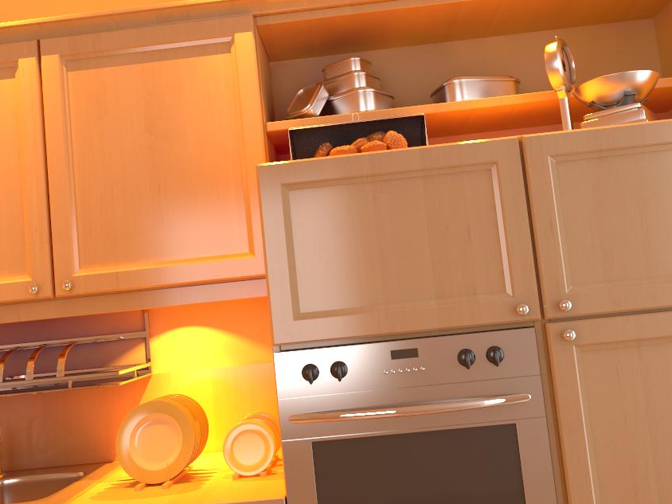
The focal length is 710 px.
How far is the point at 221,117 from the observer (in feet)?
6.20

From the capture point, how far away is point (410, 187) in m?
1.59

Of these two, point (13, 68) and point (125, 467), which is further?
point (13, 68)

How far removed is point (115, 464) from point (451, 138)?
1.40 m

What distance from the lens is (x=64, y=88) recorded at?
6.26 feet

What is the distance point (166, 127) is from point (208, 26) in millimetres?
298

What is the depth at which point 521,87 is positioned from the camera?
219cm

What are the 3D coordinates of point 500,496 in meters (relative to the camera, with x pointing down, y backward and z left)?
(0.52, -1.53, -0.35)

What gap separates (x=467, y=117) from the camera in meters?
1.98

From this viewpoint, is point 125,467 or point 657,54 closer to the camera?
point 125,467

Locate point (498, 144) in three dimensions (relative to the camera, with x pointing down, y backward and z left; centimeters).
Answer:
(-24, -158, -36)

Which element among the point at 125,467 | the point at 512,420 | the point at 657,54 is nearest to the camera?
the point at 512,420

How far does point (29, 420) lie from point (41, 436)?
0.21 feet

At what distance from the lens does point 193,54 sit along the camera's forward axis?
191 centimetres

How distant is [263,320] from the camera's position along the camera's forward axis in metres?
2.17

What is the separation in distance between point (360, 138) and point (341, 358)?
0.56m

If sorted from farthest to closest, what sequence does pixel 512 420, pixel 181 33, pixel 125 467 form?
pixel 181 33 > pixel 125 467 > pixel 512 420

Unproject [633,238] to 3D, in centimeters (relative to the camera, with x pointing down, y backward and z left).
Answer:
(-3, -156, -65)

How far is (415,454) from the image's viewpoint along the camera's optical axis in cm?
154

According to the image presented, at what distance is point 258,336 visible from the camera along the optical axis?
2.16 meters

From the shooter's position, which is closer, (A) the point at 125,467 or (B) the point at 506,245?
(B) the point at 506,245

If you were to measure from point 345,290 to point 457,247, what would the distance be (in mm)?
267

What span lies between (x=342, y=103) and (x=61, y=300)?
94 cm
